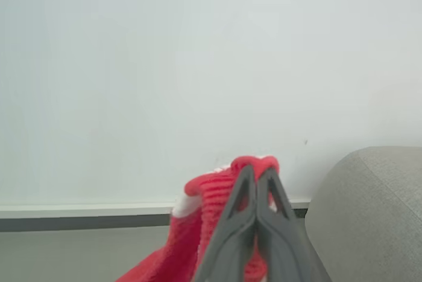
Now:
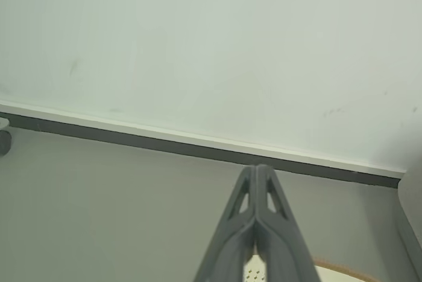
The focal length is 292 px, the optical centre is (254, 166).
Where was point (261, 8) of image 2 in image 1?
[127, 61]
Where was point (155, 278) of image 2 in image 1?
out of view
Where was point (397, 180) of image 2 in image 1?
[304, 211]
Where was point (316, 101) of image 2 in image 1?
[207, 147]
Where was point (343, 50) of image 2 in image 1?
[223, 95]
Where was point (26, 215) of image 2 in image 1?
out of view
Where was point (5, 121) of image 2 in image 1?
out of view
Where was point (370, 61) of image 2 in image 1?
[253, 103]
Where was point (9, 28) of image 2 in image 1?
out of view
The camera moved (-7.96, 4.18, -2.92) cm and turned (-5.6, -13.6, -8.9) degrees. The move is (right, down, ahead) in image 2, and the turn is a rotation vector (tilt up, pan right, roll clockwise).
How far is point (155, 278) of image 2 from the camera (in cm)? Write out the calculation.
Same point in image 1: out of view, so can't triangulate
Depth by eye ≈ 52.9 cm
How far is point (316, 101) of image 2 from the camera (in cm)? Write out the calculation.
Same point in image 1: (207, 147)
Lens distortion: small
With the camera's turn undone = (207, 147) rotated by (5.6, 13.6, 8.9) degrees = (282, 117)
Parallax in x = 282 − 316 = -34 px
Pixels from centre = 282 − 254 = 28 px
Depth = (focal length × move right − pixels from centre × move ahead) / parallax = (292 × (-7.96) − 28 × (-2.92)) / (-34) = (-2324.32 − (-81.76)) / (-34) = -2242.56 / (-34) = 66.0 cm
